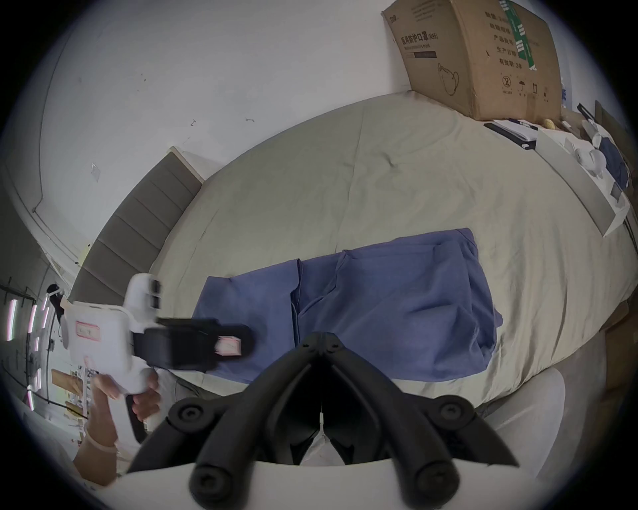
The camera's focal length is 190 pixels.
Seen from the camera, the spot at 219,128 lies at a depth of 0.896 m.
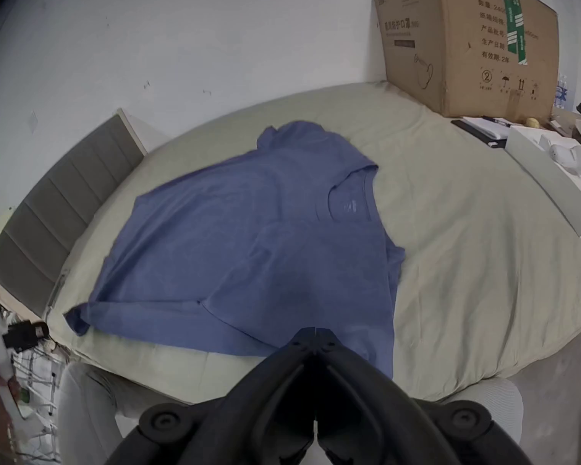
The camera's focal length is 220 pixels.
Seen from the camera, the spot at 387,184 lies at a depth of 0.321 m.
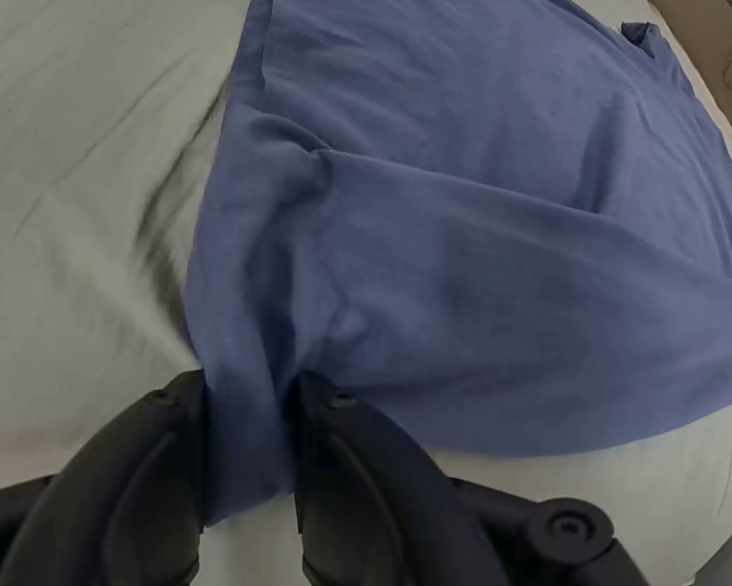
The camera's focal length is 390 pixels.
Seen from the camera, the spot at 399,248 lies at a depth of 0.168 m.
